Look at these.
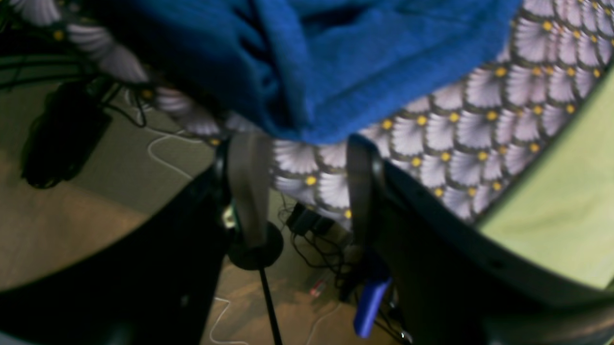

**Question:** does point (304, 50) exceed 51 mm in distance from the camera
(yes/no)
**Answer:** yes

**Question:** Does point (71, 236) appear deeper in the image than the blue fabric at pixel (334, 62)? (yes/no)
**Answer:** yes

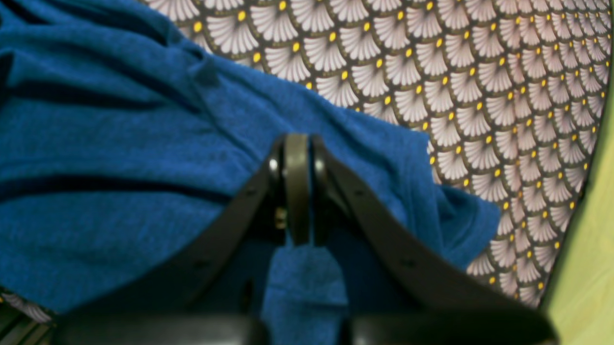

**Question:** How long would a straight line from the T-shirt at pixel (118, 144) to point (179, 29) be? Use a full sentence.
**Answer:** The straight-line distance between the T-shirt at pixel (118, 144) and point (179, 29) is 76 mm.

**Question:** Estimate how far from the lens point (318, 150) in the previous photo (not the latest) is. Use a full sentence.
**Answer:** The camera's distance to point (318, 150) in the previous photo (not the latest) comes out to 158 mm.

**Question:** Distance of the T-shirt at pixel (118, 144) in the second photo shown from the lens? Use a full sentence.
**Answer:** The T-shirt at pixel (118, 144) in the second photo shown has a depth from the camera of 139 mm.

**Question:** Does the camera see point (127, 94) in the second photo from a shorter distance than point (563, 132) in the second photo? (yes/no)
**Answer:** yes

